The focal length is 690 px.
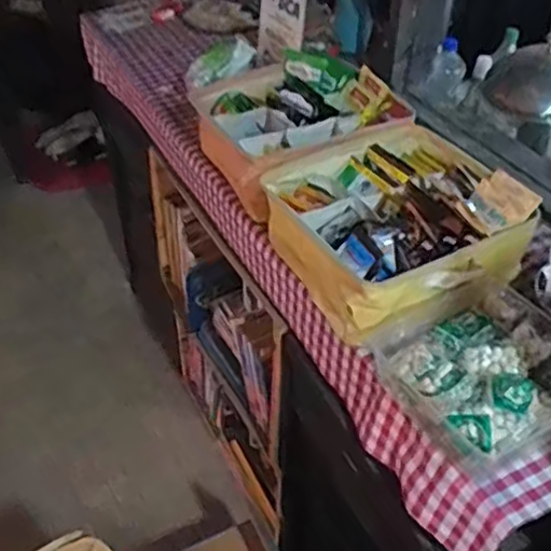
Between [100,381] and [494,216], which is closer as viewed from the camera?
[494,216]

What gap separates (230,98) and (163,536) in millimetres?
1042

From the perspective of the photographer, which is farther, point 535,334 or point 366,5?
point 366,5

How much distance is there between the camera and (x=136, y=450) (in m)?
1.89

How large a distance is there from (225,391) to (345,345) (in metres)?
0.84

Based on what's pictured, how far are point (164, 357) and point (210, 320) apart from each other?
0.50m

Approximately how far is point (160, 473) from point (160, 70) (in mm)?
1032

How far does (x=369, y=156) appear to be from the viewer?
3.436ft

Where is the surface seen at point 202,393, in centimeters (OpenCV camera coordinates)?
(-19.6, 31.4, 184.7)

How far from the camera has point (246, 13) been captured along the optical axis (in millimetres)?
1816

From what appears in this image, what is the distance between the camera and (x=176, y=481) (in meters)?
1.82

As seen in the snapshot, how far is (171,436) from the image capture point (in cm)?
190.2

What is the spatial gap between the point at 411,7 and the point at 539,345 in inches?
30.10

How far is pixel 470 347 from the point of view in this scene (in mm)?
793

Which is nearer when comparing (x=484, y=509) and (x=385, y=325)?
(x=484, y=509)

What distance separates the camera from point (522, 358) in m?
0.76

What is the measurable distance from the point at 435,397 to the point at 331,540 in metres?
0.58

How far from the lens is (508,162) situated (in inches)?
46.40

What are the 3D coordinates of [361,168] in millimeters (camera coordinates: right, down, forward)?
(130, -161, 1038)

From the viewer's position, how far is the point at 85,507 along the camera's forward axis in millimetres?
1808

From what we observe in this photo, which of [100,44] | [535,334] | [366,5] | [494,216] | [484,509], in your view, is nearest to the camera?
[484,509]

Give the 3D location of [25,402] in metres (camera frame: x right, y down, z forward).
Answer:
(-0.699, 0.356, 1.936)

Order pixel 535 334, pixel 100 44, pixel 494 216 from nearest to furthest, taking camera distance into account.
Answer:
pixel 535 334 → pixel 494 216 → pixel 100 44
